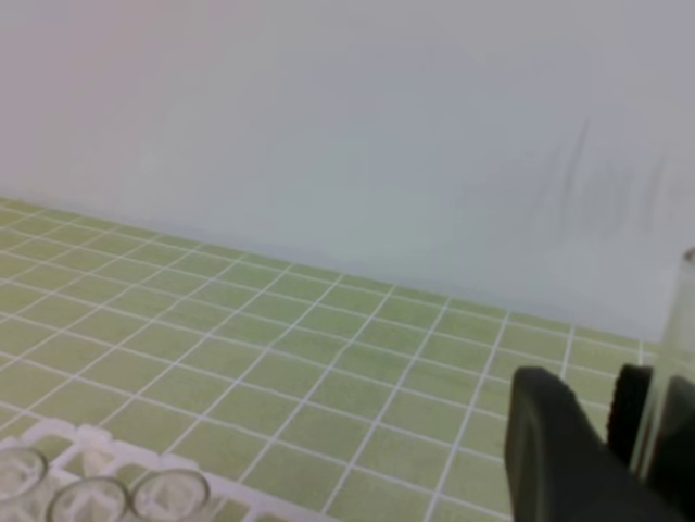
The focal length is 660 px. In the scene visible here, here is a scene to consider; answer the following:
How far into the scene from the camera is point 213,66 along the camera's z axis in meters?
0.553

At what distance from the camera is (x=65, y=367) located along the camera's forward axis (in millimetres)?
434

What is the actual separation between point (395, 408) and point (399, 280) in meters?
0.178

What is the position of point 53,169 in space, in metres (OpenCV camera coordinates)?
(-0.286, -0.112, 0.675)

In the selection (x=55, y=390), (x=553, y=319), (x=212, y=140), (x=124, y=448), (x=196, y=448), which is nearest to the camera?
(x=124, y=448)

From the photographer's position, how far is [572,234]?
496 mm

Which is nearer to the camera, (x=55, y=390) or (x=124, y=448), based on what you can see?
(x=124, y=448)

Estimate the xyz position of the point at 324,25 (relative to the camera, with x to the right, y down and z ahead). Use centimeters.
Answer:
(-0.9, -19.1, 50.1)

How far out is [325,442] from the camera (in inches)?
14.92

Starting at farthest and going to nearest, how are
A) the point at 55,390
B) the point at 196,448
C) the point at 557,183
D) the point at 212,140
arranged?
the point at 212,140 → the point at 557,183 → the point at 55,390 → the point at 196,448

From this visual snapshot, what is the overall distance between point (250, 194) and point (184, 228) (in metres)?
0.089

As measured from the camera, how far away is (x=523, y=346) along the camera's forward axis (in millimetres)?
487

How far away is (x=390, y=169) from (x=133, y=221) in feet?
0.922

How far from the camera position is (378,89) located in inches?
19.92

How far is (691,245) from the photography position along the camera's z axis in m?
0.467

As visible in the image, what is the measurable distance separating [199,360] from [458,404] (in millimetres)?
174

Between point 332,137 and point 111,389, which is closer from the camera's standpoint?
point 111,389

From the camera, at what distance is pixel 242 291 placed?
542mm

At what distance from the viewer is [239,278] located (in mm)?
563

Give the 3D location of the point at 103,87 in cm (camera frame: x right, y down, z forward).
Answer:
(-21.2, -17.5, 60.7)

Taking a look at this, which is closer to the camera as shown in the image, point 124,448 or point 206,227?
point 124,448

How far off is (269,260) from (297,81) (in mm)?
160

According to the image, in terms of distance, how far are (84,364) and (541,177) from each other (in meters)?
0.346
